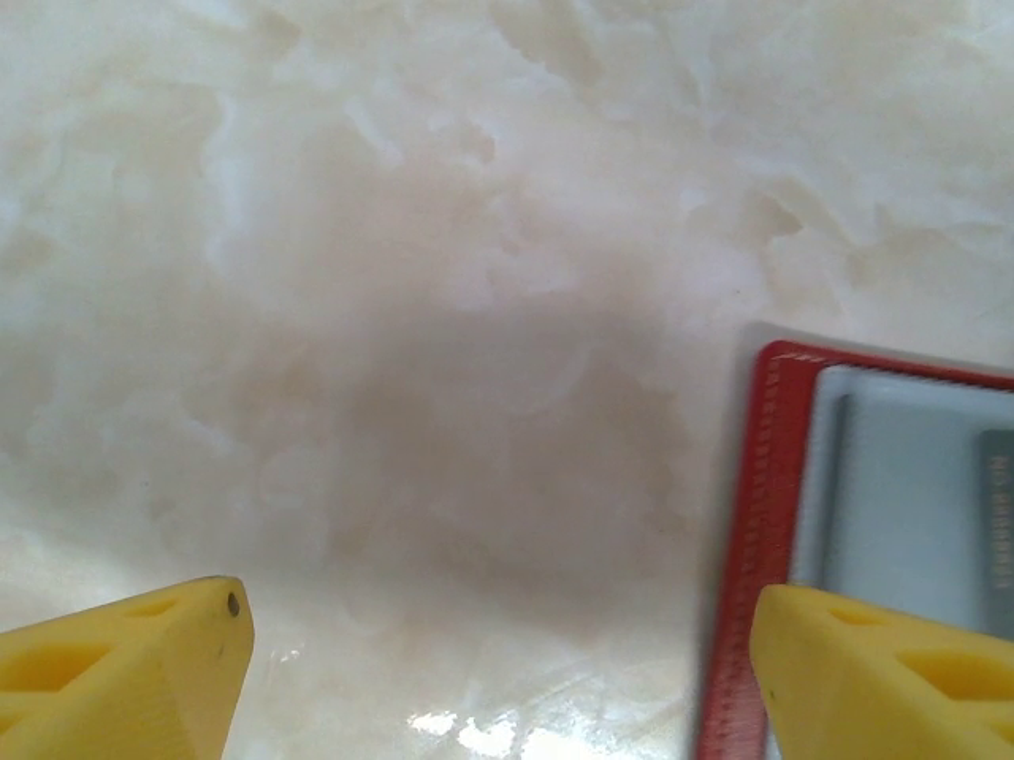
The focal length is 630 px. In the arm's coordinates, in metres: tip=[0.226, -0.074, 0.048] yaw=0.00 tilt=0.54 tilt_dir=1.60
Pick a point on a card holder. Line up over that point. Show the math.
Card holder: at (764, 524)
Spot straight below the gripper: (504, 561)
Error right in the image ≈ 0.054 m
Error up in the image ≈ 0.008 m
Image right, in the arm's axes = (cos(yaw), sin(yaw)) = (cos(0.00), sin(0.00)) = (1.000, 0.000)
Image up, in the arm's axes = (-sin(yaw), cos(yaw)) = (0.000, 1.000)
Move = error right * image right + error up * image up = 0.054 * (1.000, 0.000) + 0.008 * (0.000, 1.000) = (0.054, 0.008) m
Target = tip + move = (0.226, -0.074) + (0.054, 0.008) = (0.280, -0.066) m
Distance to move = sqrt(0.054^2 + 0.008^2) = 0.055 m
Lined up to begin with (within 0.02 m)? 0.055 >= 0.02, so no
